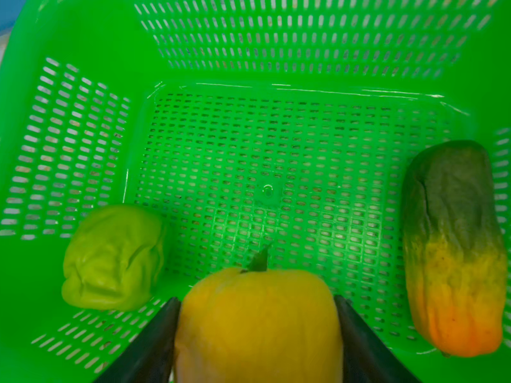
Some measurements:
axial distance tip to the green basket at x=29, y=299 - 4.6cm
axial distance tip to the green round fruit at x=113, y=259 - 4.3cm
axial distance tip to the green-orange elongated fruit at x=453, y=252 - 3.0cm
the green-orange elongated fruit at x=453, y=252 left-right relation to gripper - Right
lateral gap to the yellow fruit at x=257, y=324 - Right 0.2cm
